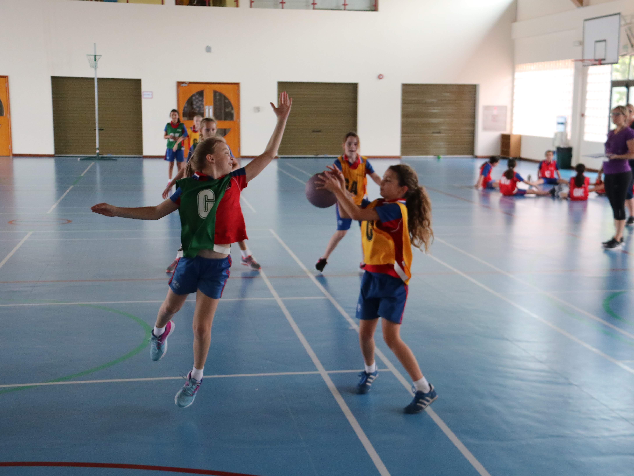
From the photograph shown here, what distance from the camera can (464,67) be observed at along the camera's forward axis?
2511 cm

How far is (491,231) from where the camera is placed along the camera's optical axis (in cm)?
999

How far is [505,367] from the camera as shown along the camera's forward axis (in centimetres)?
457

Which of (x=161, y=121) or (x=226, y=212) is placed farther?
(x=161, y=121)

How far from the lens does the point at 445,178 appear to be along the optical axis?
705 inches

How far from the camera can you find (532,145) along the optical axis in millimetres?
24001

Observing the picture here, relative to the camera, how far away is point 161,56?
2314cm

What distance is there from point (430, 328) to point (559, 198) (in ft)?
31.4

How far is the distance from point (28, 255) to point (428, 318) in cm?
489

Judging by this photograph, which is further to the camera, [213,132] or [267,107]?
[267,107]

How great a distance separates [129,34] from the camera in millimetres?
22843

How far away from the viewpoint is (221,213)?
3791 mm

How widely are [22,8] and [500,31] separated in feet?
55.2

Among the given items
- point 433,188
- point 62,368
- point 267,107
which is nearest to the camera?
point 62,368

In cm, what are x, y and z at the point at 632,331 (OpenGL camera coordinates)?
(252, -75, -536)

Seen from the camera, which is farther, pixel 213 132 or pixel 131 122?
pixel 131 122

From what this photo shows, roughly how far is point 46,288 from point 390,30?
20.3 meters

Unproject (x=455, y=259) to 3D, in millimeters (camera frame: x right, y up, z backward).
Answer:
(1666, -253, -8063)

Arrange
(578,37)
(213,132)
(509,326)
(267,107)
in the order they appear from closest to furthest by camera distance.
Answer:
(509,326) → (213,132) → (578,37) → (267,107)

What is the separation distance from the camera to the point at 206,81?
77.5 ft

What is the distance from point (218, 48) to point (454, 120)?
30.4 feet

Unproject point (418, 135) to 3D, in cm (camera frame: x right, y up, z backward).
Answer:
(387, 392, -2567)

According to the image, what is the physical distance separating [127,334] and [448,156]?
22198 millimetres
